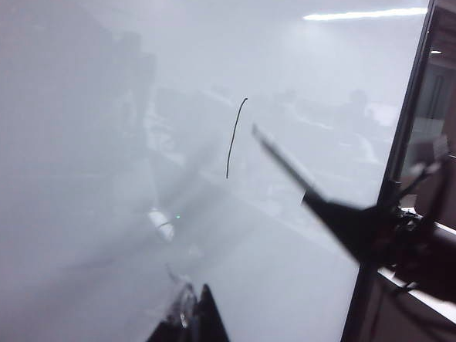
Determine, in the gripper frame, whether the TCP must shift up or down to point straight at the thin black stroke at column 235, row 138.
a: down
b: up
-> a
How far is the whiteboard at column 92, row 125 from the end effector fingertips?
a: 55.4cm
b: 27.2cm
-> b
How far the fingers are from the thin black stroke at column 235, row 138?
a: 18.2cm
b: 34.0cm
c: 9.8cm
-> b
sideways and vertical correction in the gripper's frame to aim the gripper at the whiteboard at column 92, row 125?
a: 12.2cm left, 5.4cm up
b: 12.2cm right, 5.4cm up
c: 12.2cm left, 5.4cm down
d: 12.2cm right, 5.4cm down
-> c
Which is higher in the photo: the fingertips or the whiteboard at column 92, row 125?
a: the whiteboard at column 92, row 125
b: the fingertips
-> a
